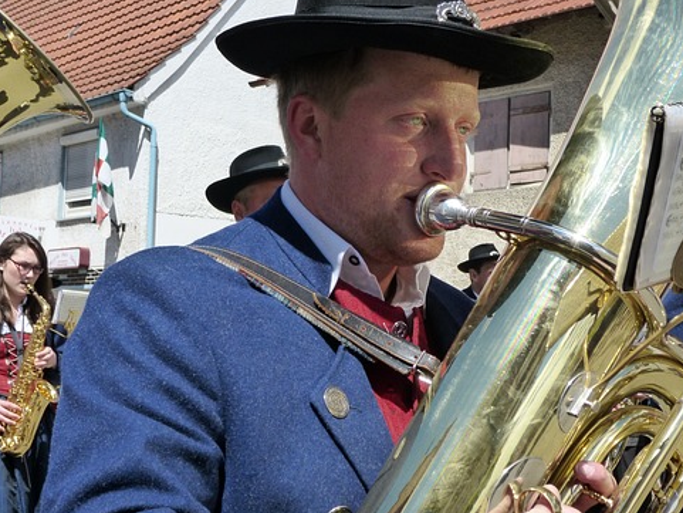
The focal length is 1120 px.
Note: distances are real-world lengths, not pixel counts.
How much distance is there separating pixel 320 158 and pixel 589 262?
551 mm

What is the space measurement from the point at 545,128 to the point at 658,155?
9710 mm

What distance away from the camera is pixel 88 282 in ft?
50.5

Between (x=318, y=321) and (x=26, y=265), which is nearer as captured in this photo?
(x=318, y=321)

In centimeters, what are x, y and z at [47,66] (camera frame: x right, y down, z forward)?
(-95, -62, 365)

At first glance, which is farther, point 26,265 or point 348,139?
point 26,265

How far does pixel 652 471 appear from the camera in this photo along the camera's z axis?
161cm

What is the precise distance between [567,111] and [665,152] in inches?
373

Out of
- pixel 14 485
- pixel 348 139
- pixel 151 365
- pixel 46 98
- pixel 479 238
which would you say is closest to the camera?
pixel 151 365

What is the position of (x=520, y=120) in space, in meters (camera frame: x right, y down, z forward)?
(1.76, -1.34, 11.05)

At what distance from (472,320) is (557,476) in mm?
256

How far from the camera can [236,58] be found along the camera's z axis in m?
2.07

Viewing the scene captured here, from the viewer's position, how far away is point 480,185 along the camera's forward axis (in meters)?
11.3

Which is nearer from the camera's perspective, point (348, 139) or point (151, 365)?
point (151, 365)

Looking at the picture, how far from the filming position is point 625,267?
4.50 feet

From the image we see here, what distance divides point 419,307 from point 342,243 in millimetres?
240

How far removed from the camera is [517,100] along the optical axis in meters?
11.1

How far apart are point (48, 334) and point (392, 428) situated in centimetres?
378

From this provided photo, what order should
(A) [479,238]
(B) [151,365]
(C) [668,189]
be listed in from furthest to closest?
1. (A) [479,238]
2. (B) [151,365]
3. (C) [668,189]

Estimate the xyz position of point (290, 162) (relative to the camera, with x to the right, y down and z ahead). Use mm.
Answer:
(-93, -170, 2040)

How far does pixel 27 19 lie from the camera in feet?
62.9

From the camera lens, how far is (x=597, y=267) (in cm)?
159

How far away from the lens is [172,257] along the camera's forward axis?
174 centimetres
